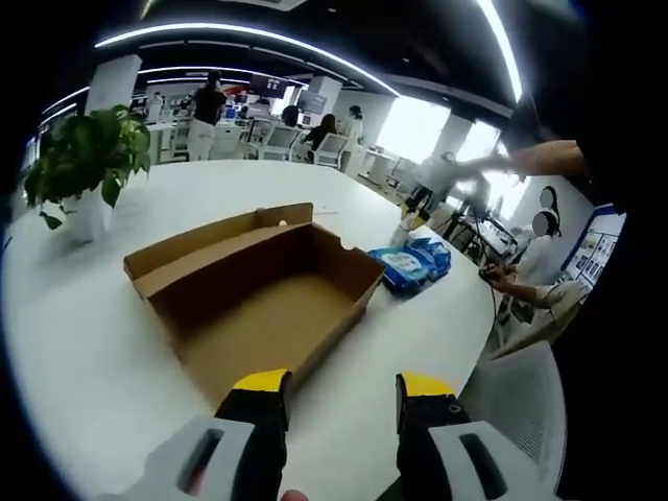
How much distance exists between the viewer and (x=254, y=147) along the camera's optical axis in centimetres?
220.7

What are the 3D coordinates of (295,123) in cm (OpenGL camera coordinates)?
(-53.9, 167.0, -203.2)

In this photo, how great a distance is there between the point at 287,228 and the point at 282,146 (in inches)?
96.66

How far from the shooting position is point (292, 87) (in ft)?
12.963

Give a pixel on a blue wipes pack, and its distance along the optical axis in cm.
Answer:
(414, 263), 48.9 cm

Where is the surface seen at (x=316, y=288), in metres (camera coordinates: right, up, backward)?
(-0.046, -0.029, -0.377)

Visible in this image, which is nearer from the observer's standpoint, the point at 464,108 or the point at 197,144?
the point at 197,144

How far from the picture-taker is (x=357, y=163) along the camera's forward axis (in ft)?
12.477

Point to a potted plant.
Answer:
(89,157)

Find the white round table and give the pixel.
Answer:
(84,356)

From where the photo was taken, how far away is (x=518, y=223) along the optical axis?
10.130 ft

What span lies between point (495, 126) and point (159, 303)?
16.170 feet

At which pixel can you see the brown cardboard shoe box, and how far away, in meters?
(261, 303), 0.312 meters

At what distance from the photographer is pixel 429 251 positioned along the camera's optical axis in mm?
564

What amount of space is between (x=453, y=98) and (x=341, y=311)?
4.839m

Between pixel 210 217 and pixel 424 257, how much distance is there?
538mm

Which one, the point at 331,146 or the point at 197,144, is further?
the point at 331,146

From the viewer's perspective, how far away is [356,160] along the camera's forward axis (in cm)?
369.6

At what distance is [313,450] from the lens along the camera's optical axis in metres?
0.178

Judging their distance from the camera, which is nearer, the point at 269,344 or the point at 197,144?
the point at 269,344

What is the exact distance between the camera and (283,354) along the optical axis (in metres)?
0.260
